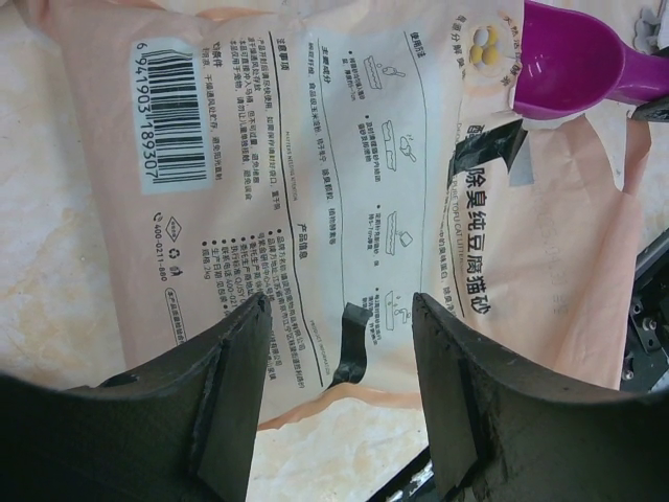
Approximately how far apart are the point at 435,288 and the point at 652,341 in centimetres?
29.9

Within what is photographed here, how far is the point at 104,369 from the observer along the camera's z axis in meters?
0.230

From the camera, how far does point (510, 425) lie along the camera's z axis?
0.062 meters

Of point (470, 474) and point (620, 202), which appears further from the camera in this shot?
point (620, 202)

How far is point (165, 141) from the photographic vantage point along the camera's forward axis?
183mm

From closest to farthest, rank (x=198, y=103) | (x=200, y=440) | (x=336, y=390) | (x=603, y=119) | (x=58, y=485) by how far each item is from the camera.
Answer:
(x=58, y=485) < (x=200, y=440) < (x=198, y=103) < (x=336, y=390) < (x=603, y=119)

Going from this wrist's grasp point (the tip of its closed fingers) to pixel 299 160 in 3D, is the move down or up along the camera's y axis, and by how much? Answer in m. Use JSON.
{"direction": "up", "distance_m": 0.063}

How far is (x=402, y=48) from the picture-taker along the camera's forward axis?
21.3 cm

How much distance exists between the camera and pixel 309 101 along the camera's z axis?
200mm

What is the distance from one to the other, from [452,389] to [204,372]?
0.182 feet

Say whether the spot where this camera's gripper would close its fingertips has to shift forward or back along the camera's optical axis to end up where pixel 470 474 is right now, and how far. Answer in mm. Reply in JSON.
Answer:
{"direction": "back", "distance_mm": 68}

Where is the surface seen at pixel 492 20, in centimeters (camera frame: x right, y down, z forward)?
(8.2, -12.4, 21.7)

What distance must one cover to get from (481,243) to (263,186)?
13.6 cm

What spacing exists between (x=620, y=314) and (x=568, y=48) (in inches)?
6.16

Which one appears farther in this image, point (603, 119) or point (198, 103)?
point (603, 119)

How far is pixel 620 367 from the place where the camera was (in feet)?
0.653

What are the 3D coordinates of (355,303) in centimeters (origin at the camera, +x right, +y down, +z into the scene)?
(0.8, 2.7, 21.5)

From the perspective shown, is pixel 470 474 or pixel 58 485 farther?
pixel 470 474

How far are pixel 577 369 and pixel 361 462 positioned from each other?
0.165m

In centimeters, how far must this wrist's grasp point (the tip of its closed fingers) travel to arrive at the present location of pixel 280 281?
5.1

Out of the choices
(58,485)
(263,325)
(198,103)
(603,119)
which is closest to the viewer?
(58,485)

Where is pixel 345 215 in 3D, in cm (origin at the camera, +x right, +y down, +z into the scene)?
(0.3, -1.7, 19.7)

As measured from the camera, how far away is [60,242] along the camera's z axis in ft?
0.724

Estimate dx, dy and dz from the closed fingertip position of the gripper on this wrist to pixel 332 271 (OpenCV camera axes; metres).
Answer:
(-0.004, -0.009, 0.053)

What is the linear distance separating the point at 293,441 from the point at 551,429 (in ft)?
0.829

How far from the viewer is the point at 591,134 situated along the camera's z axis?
0.249 metres

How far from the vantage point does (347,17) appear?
8.46 inches
